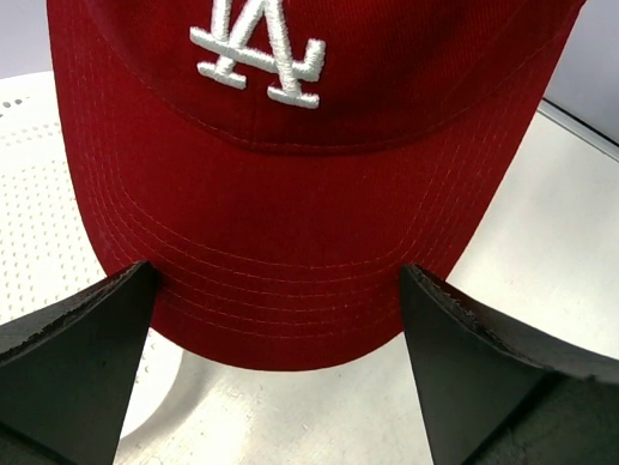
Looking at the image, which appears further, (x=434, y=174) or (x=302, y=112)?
(x=434, y=174)

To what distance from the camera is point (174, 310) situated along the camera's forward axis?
0.153 metres

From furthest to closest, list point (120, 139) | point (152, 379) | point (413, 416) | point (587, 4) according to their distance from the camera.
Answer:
point (587, 4)
point (413, 416)
point (152, 379)
point (120, 139)

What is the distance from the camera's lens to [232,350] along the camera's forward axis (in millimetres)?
156

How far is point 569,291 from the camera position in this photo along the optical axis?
48.6 centimetres

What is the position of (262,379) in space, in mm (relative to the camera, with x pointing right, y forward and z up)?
(-43, 434, -134)

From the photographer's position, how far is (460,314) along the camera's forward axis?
10.1cm

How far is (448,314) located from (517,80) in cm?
7.1

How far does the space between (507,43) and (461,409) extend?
0.268 ft

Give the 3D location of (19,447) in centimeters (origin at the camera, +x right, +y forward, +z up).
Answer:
(-4.8, 7.7, -3.6)

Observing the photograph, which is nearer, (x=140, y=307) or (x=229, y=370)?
(x=140, y=307)

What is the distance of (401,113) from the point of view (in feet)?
0.377

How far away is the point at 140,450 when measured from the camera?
1.325 ft

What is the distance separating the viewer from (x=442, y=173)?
0.448 ft

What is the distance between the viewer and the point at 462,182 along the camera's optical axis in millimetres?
142

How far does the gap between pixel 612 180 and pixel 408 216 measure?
51.3 cm

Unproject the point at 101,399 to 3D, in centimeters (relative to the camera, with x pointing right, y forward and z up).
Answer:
(-4.8, 10.8, -3.9)

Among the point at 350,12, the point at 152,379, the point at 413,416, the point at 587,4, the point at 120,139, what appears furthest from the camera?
the point at 587,4

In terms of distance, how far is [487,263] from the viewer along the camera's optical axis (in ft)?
1.617

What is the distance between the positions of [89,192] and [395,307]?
10.6 cm

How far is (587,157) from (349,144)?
0.537m

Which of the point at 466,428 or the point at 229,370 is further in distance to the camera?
the point at 229,370

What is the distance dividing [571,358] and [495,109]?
0.255ft
